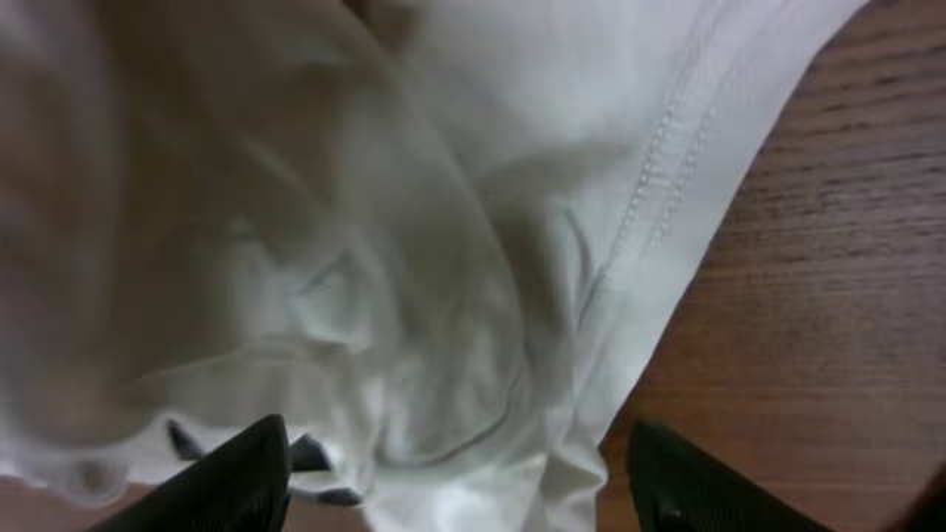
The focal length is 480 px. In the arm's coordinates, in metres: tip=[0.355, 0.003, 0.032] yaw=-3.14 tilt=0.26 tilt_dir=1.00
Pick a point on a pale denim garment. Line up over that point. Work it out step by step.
Pale denim garment: pixel (362, 209)
Where the gripper would land: (485, 336)
Gap right in the picture ≈ -0.028 m
Gap up in the picture ≈ 0.033 m
Picture right, in the arm's axes = (cos(yaw), sin(yaw)) = (cos(-3.14), sin(-3.14)) = (-1.000, -0.002)
Picture up, in the arm's axes = (-sin(yaw), cos(yaw)) = (0.002, -1.000)
Move = gap right * picture right + gap up * picture up = -0.028 * (-1.000, -0.002) + 0.033 * (0.002, -1.000) = (0.028, -0.033) m
Goal = tip + move = (0.355, 0.003) + (0.028, -0.033) = (0.383, -0.030) m
Distance to move = sqrt(0.028^2 + (-0.033)^2) = 0.043 m
Lined up to begin with (within 0.02 m)? 0.043 >= 0.02, so no
